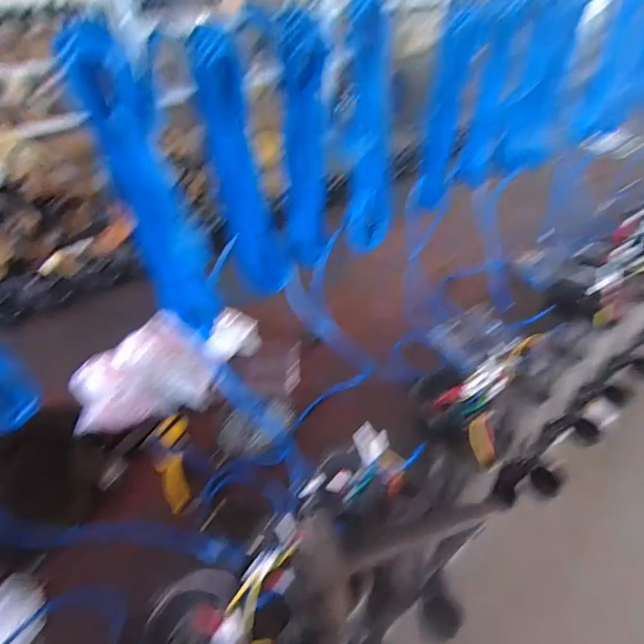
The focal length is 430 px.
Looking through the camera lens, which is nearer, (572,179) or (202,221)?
(202,221)

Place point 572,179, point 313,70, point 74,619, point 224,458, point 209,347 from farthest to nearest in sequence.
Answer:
point 572,179, point 209,347, point 224,458, point 74,619, point 313,70

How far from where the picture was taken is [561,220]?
1322 mm

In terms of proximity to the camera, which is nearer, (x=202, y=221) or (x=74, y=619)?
(x=202, y=221)

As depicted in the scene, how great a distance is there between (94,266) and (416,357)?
3.064 feet

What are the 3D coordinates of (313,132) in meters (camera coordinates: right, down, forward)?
(-0.011, -0.256, 0.580)

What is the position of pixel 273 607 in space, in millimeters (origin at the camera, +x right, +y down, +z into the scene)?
(-62, 359, 540)

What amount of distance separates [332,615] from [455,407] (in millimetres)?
302

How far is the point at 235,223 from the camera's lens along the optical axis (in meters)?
0.578

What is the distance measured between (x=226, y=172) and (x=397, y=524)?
1.635ft

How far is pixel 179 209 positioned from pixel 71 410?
0.565 metres

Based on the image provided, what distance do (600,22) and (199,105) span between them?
1.123 meters

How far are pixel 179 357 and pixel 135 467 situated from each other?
0.240 meters

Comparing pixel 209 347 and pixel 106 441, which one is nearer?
pixel 106 441

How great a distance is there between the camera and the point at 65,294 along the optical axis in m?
1.177

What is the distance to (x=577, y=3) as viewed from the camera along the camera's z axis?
2.592ft

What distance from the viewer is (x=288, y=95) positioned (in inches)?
20.85

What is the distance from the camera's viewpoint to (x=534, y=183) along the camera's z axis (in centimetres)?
131.4

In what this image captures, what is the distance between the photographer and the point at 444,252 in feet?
3.589

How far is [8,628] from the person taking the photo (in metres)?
0.596

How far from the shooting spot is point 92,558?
0.631 m

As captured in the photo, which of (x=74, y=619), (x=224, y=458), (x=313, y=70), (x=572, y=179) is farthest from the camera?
(x=572, y=179)

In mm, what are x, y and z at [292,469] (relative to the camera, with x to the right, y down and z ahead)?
(-53, 262, 762)
